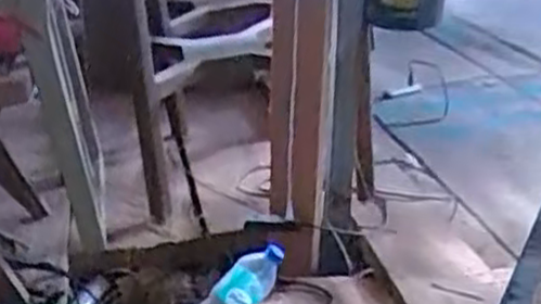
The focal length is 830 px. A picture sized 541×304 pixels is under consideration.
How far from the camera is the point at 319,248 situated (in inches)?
69.02

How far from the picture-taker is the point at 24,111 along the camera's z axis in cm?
197.2

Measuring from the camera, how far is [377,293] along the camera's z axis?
1.60m

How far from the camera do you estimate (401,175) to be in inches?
85.54

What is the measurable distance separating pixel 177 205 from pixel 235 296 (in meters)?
0.55

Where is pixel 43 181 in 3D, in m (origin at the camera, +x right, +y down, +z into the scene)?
(-0.551, 0.072, 1.998)

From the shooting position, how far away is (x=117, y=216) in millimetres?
2093

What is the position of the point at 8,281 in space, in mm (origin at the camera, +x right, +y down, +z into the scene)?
(-498, 246, 1549)

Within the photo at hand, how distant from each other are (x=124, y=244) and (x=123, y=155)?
0.28 meters

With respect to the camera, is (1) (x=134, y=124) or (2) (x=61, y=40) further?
(1) (x=134, y=124)

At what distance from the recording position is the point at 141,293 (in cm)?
177.8

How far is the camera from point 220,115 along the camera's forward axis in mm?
2526

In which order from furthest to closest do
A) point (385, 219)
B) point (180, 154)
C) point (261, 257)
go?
1. point (180, 154)
2. point (385, 219)
3. point (261, 257)

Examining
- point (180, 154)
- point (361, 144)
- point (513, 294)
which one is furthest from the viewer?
point (180, 154)

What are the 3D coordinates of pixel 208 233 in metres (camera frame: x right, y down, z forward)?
(-0.138, 0.183, 1.862)

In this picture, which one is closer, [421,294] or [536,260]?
[536,260]

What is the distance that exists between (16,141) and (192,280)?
0.59 m

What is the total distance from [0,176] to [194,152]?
88.8 centimetres

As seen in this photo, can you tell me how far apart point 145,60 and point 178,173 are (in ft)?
1.21

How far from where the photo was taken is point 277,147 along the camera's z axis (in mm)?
2066

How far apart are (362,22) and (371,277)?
53.9 centimetres

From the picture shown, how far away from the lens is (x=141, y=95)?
1.92 meters

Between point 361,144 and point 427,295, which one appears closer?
point 427,295
